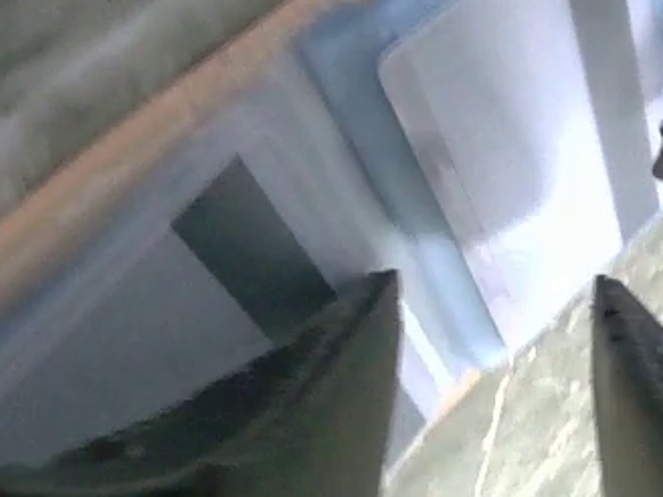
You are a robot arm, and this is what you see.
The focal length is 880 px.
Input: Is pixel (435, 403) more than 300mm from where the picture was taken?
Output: Nope
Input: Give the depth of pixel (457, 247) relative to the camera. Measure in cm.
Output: 16.1cm
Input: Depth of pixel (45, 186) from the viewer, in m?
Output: 0.116m
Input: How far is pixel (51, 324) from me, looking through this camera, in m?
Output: 0.122m
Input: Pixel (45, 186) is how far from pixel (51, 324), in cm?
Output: 1.8cm
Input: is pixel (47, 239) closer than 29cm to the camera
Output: Yep
